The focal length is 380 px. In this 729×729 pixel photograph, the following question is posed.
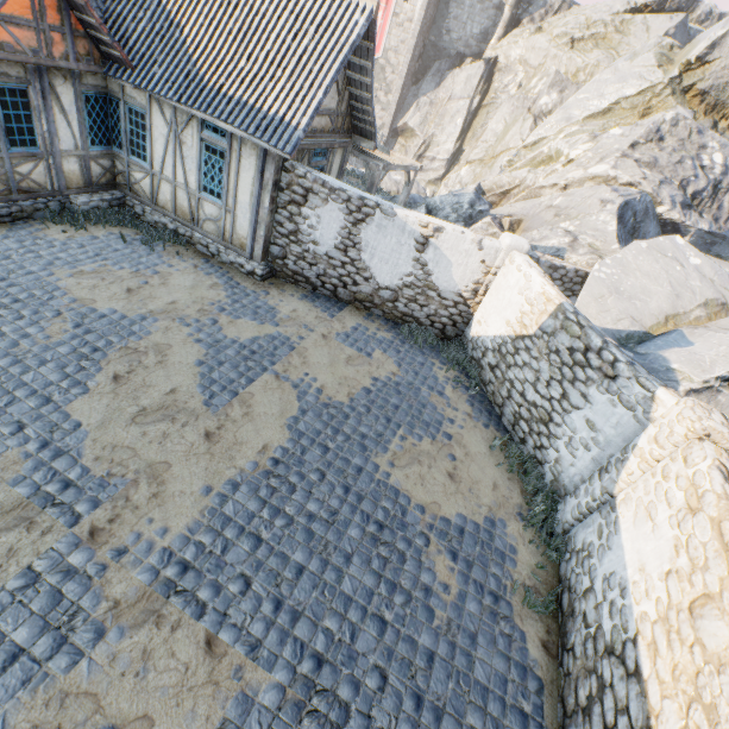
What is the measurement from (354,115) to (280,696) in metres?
13.2

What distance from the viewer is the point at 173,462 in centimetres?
582

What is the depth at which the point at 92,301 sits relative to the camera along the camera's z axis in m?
7.94

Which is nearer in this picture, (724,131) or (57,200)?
(57,200)

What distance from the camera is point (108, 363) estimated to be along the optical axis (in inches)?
270

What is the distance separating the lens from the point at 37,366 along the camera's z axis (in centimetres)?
636

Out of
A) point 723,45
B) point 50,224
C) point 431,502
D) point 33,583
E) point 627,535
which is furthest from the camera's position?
point 723,45

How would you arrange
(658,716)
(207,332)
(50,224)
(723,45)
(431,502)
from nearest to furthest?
(658,716) → (431,502) → (207,332) → (50,224) → (723,45)

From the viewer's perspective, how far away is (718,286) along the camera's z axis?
957 centimetres

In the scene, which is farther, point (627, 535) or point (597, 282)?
point (597, 282)

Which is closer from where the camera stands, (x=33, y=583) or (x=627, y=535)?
(x=33, y=583)

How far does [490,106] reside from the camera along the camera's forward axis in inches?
1294

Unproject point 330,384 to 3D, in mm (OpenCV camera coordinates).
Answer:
(-745, 445, 8225)

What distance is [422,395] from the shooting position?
29.3 ft

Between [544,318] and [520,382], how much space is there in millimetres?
1520

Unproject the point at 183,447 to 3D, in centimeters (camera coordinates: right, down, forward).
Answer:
(-288, 133, 606)

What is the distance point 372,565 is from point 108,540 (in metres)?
3.50

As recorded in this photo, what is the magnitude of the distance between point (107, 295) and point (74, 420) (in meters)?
3.51

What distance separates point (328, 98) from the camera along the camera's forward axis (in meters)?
9.99

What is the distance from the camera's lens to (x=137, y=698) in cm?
382

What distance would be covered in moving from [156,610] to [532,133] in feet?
99.4

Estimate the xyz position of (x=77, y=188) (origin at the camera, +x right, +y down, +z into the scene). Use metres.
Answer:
(-7.69, -4.71, 10.25)

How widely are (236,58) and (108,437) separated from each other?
340 inches
